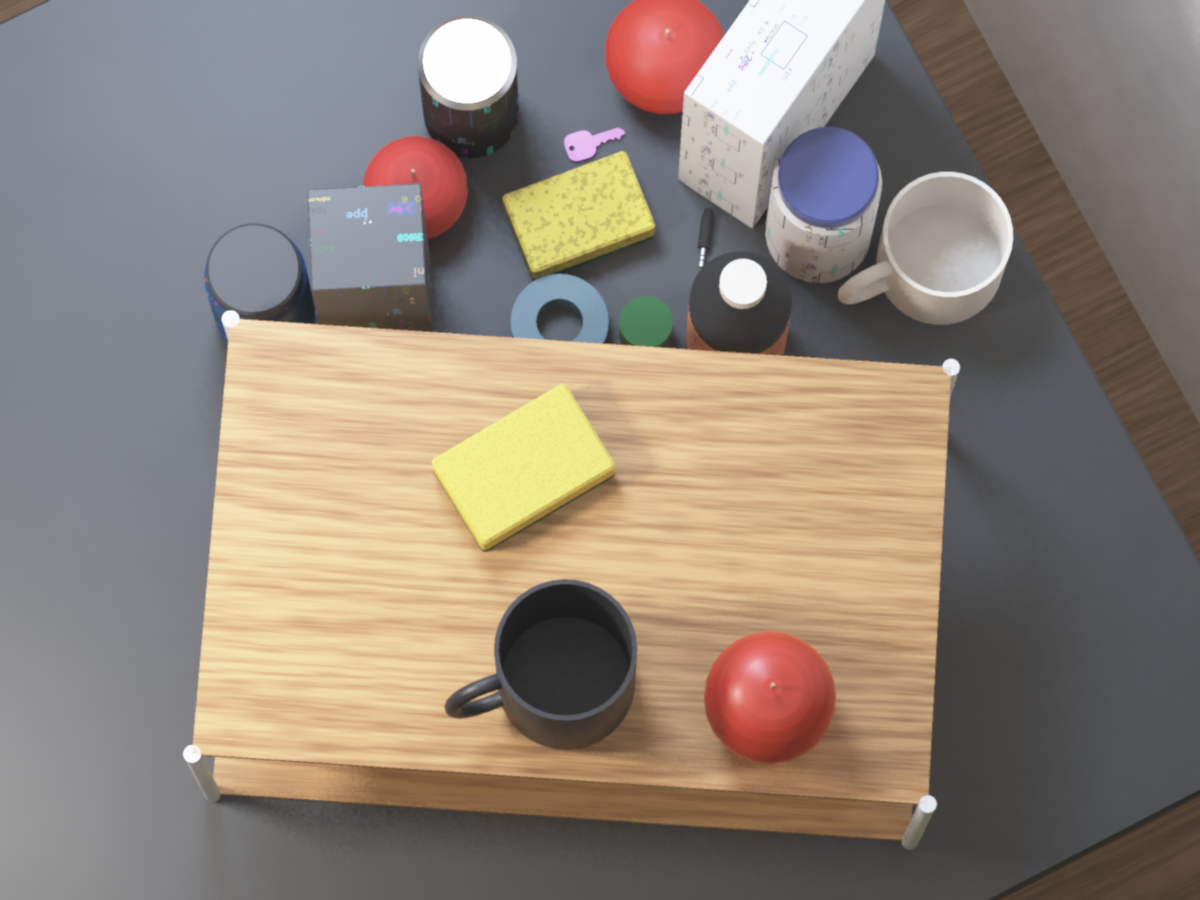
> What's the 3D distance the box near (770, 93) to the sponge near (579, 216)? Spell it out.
twenty-two centimetres
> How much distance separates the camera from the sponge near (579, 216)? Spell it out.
three hundred twenty-two centimetres
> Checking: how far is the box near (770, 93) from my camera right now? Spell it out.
three hundred six centimetres
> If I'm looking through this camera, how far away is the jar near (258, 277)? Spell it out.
three hundred eleven centimetres
